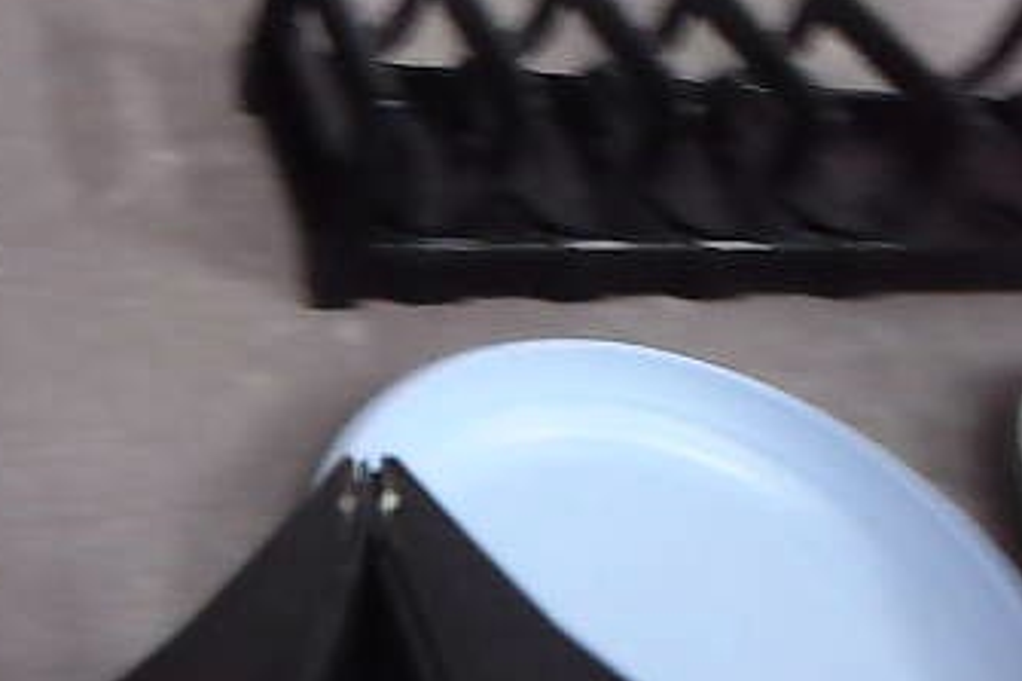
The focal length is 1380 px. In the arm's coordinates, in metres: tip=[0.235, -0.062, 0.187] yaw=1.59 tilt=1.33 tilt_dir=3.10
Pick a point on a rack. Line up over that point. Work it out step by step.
Rack: pixel (742, 145)
Going straight down, the gripper lands: below the image
Gap right in the image ≈ 0.175 m
Gap up in the image ≈ 0.339 m
Image right, in the arm's axes = (cos(yaw), sin(yaw)) = (cos(1.59), sin(1.59)) = (-0.019, 1.000)
Image up, in the arm's axes = (-sin(yaw), cos(yaw)) = (-1.000, -0.019)
Move = gap right · image right + gap up · image up = 0.175 · (-0.019, 1.000) + 0.339 · (-1.000, -0.019) = (-0.342, 0.169) m
New position = tip + move = (0.235, -0.062) + (-0.342, 0.169) = (-0.107, 0.107) m
Distance to move = √((-0.342)² + 0.169²) = 0.381 m
Lined up before the move (within 0.02 m)? 0.381 ≥ 0.02, so no
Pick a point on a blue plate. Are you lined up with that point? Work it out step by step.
Blue plate: pixel (742, 560)
Going straight down, the gripper lands: below the image
Gap right in the image ≈ 0.150 m
Gap up in the image ≈ 0.169 m
Image right, in the arm's axes = (cos(yaw), sin(yaw)) = (cos(1.59), sin(1.59)) = (-0.019, 1.000)
Image up, in the arm's axes = (-sin(yaw), cos(yaw)) = (-1.000, -0.019)
Move = gap right · image right + gap up · image up = 0.150 · (-0.019, 1.000) + 0.169 · (-1.000, -0.019) = (-0.172, 0.147) m
New position = tip + move = (0.235, -0.062) + (-0.172, 0.147) = (0.063, 0.085) m
Distance to move = √((-0.172)² + 0.147²) = 0.226 m
Lined up (within 0.02 m)? 0.226 ≥ 0.02, so no
